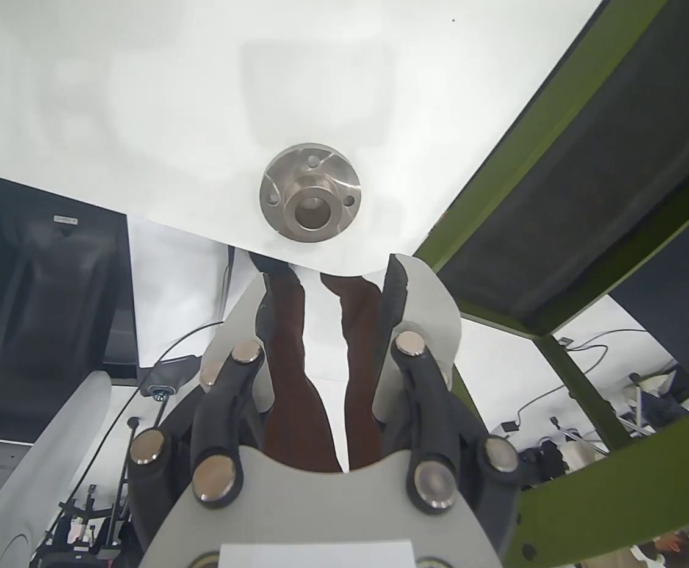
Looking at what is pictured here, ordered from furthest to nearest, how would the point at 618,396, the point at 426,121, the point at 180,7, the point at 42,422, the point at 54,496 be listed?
1. the point at 618,396
2. the point at 42,422
3. the point at 54,496
4. the point at 426,121
5. the point at 180,7

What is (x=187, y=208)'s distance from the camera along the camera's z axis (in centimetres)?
15.9

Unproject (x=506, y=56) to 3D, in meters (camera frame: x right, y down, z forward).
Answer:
(0.077, -0.108, 0.132)

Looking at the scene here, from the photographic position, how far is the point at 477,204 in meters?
0.374

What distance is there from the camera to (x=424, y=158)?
16.0 cm

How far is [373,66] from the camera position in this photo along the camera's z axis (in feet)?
0.418

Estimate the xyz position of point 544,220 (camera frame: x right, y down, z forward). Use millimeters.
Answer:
(313, -100, 456)

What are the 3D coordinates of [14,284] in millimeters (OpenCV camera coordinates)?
(-627, 2, 489)

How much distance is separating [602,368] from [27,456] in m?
2.706

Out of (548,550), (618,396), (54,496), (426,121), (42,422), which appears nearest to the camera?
(426,121)

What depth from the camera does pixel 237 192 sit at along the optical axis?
0.157 meters

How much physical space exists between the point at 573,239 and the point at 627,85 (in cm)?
23.8

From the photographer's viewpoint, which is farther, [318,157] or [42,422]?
[42,422]

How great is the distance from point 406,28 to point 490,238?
0.403m

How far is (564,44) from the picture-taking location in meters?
0.130

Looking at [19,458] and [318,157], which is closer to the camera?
[318,157]

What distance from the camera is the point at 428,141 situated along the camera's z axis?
154 millimetres

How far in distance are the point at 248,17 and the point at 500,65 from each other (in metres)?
0.116

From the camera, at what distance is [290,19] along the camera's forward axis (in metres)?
0.112

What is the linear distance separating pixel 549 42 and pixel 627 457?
0.868 ft

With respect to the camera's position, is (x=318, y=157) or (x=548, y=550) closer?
(x=318, y=157)

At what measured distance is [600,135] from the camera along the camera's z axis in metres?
0.372

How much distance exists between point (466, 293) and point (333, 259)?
0.418m
